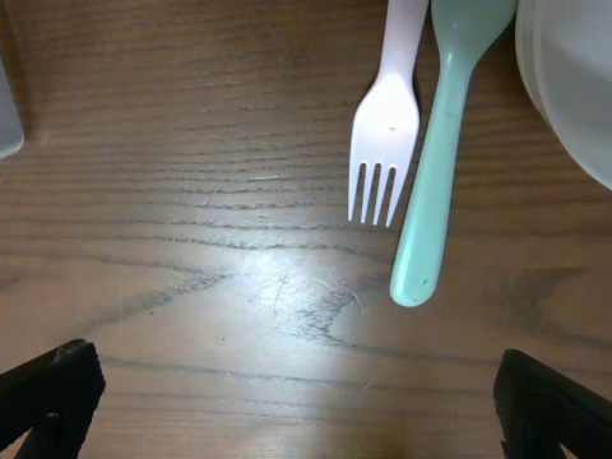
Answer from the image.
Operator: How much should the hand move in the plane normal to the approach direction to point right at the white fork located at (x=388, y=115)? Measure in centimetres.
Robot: Move the gripper 3.6 centimetres right and 4.4 centimetres up.
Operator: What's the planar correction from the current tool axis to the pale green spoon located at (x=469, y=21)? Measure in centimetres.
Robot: Shift 6.3 centimetres right and 7.7 centimetres up.
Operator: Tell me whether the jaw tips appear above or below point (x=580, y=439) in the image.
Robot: In the image, the jaw tips are above point (x=580, y=439).
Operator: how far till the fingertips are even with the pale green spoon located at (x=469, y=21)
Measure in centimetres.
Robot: Around 9.2 centimetres to go.
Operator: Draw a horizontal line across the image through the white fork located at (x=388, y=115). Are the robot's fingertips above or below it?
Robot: In the image, the robot's fingertips are below the white fork located at (x=388, y=115).
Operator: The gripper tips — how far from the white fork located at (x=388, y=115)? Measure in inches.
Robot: roughly 4.2 inches
